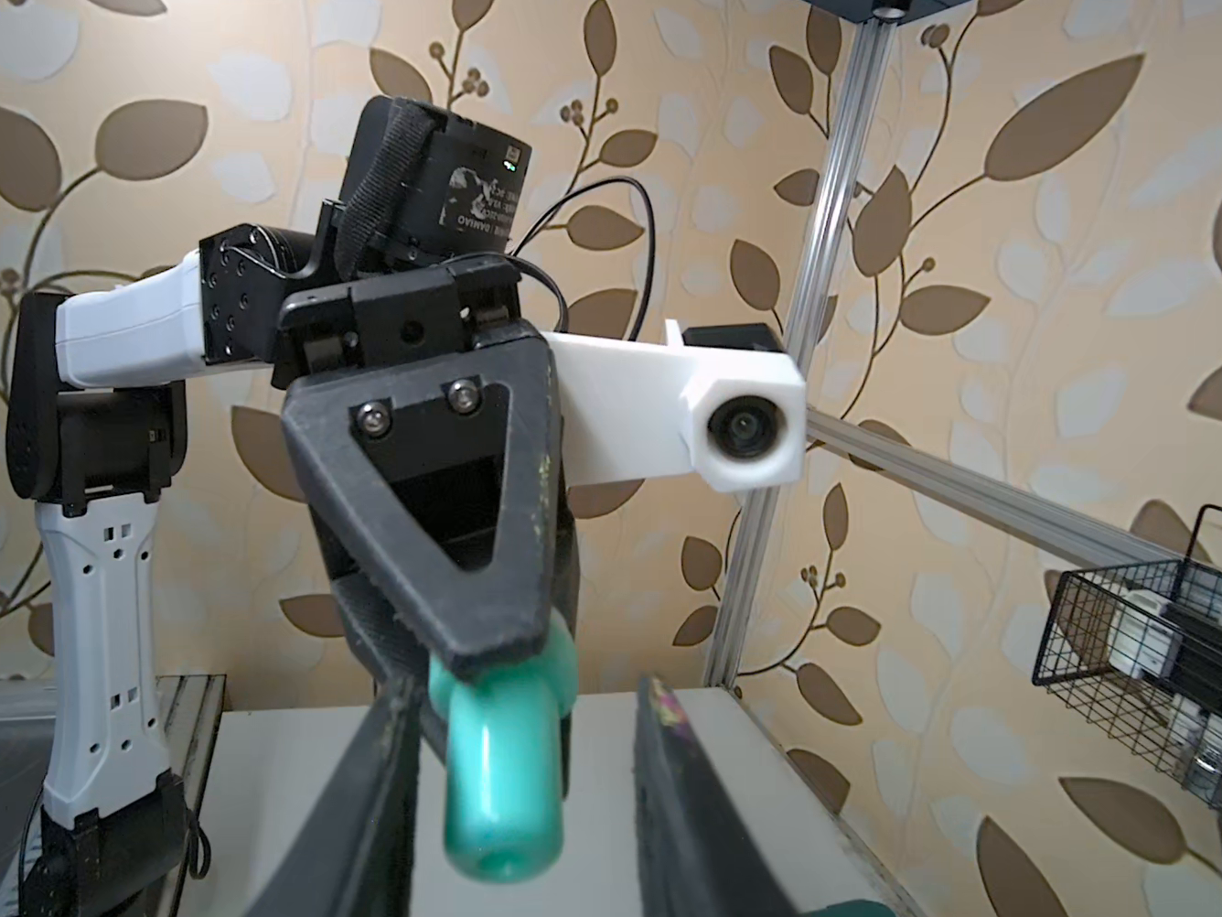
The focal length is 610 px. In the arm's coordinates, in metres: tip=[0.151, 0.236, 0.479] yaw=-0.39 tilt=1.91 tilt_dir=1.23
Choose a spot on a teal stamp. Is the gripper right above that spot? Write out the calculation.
Teal stamp: at (499, 779)
Going straight down, the gripper lands at: (526, 748)
Gap right in the picture ≈ -0.004 m
Gap up in the picture ≈ -0.004 m
Picture right, in the arm's axes = (cos(yaw), sin(yaw)) = (cos(-0.39), sin(-0.39)) = (0.925, -0.380)
Picture up, in the arm's axes = (-sin(yaw), cos(yaw)) = (0.380, 0.925)
Move = gap right × picture right + gap up × picture up = -0.004 × (0.925, -0.380) + (-0.004) × (0.380, 0.925) = (-0.005, -0.002) m
Goal = tip + move = (0.151, 0.236) + (-0.005, -0.002) = (0.146, 0.234) m
Length of the move = √((-0.005)² + (-0.002)²) = 0.005 m
Lined up (within 0.02 m)? 0.005 < 0.02, so yes
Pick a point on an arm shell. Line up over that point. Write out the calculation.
Arm shell: at (100, 589)
Going straight down, the gripper lands at: (526, 748)
Gap right in the picture ≈ -0.270 m
Gap up in the picture ≈ 0.310 m
Picture right, in the arm's axes = (cos(yaw), sin(yaw)) = (cos(-0.39), sin(-0.39)) = (0.925, -0.380)
Picture up, in the arm's axes = (-sin(yaw), cos(yaw)) = (0.380, 0.925)
Move = gap right × picture right + gap up × picture up = -0.270 × (0.925, -0.380) + 0.310 × (0.380, 0.925) = (-0.132, 0.389) m
Goal = tip + move = (0.151, 0.236) + (-0.132, 0.389) = (0.019, 0.625) m
Length of the move = √((-0.132)² + 0.389²) = 0.411 m
Lined up before moving (within 0.02 m)? 0.411 ≥ 0.02, so no
